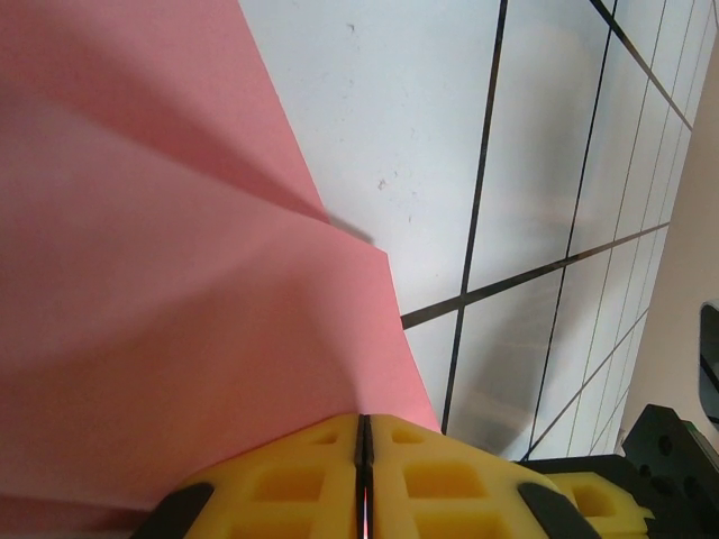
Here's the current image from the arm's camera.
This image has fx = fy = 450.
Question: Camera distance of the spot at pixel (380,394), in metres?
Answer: 0.098 metres

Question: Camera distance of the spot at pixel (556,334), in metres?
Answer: 0.217 metres

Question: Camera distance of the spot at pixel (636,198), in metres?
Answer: 0.308 metres

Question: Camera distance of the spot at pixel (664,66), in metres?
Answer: 0.285 metres

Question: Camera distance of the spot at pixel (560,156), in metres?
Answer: 0.166 metres

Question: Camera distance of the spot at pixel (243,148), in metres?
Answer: 0.061 metres

